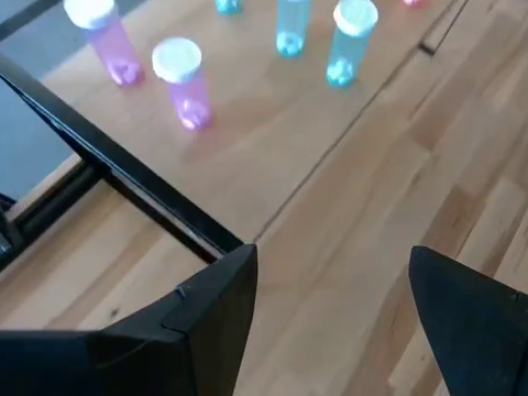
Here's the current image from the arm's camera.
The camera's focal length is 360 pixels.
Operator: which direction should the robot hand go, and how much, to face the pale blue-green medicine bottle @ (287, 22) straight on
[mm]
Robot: Left by 25 mm, up by 89 mm.
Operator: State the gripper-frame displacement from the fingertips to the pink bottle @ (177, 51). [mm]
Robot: Left by 84 mm, up by 67 mm, forward by 119 mm.
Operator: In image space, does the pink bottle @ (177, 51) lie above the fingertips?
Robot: Yes.
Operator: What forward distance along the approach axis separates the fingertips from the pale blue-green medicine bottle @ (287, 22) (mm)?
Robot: 186 mm.
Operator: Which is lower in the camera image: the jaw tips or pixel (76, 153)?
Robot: The jaw tips.
